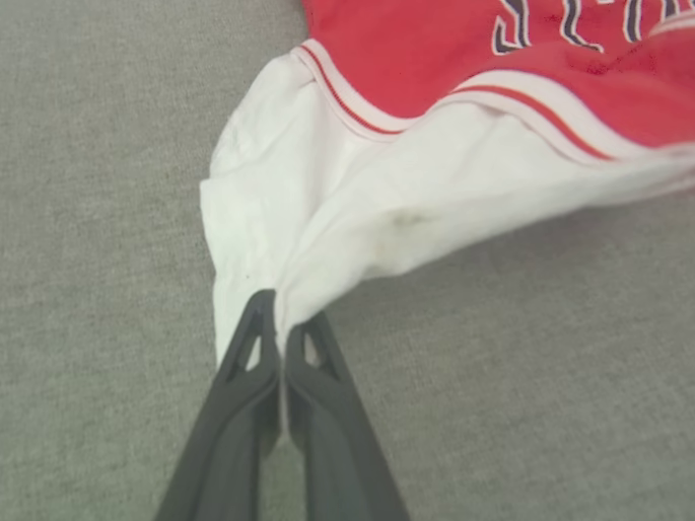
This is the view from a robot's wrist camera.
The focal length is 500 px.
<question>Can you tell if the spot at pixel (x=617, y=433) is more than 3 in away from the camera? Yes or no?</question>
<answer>yes</answer>
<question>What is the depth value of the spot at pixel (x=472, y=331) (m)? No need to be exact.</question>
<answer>Around 0.16 m.</answer>
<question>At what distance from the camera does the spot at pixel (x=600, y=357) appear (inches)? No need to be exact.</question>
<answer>Approximately 6 in.</answer>
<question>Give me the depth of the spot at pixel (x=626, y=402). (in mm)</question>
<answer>Maybe 158 mm.</answer>
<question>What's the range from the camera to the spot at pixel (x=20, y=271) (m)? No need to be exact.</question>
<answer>0.16 m from the camera.</answer>
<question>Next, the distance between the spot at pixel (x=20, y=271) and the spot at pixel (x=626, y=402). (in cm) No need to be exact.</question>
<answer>Looks like 20 cm.</answer>
